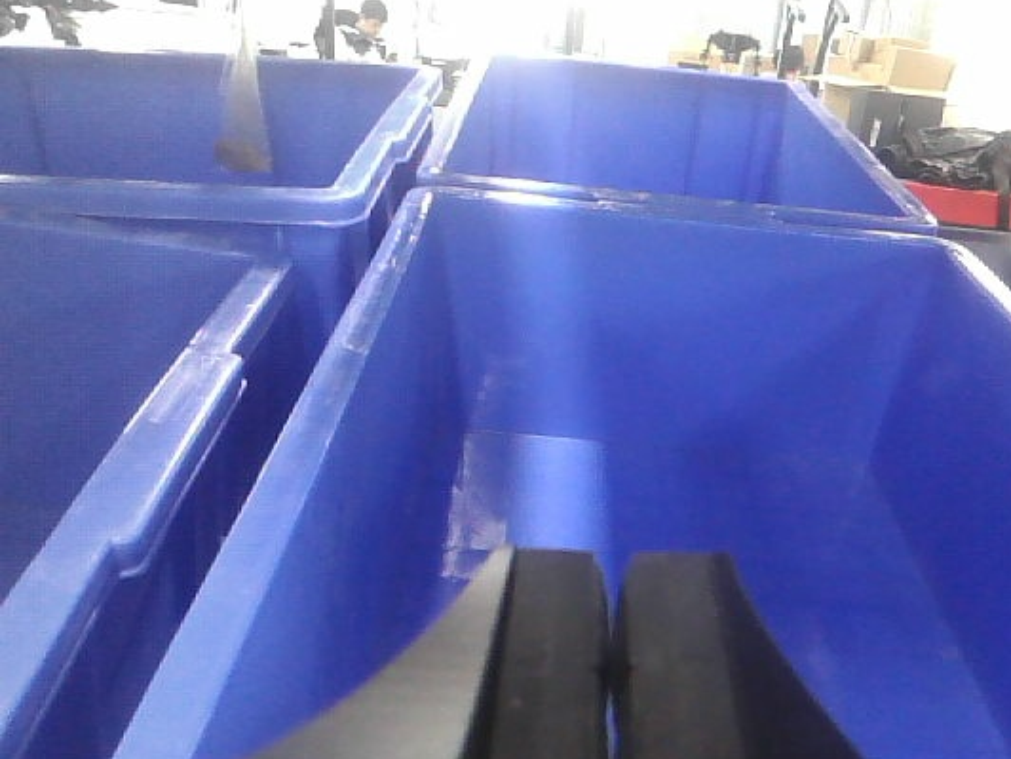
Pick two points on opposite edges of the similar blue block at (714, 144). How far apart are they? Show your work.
True span: about 34.1 cm
Opposite edges: (446, 115), (876, 162)
Apparent span = sqrt((876 - 446)^2 + (162 - 115)^2) = 433 px
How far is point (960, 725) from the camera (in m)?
0.461
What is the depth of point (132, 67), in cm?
77.1
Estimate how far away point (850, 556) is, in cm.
57.0
